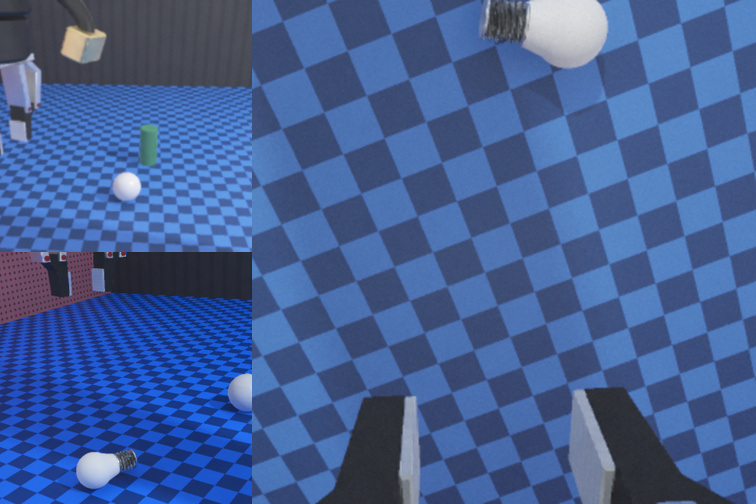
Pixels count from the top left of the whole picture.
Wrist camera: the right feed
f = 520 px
Q1. What's the z-distance of the bulb near column 548, row 26 from the camera in mm? Roughly is fine. Digits only.
A1. 197

Q2. Tell me whether the bulb near column 548, row 26 sits left of the fingers. Answer yes or no.
A2. No

Q3. Find the gripper-frame vertical offset from the pointing axis to the bulb near column 548, row 26. I need it in mm. Roughly is fine.
A3. 80 up

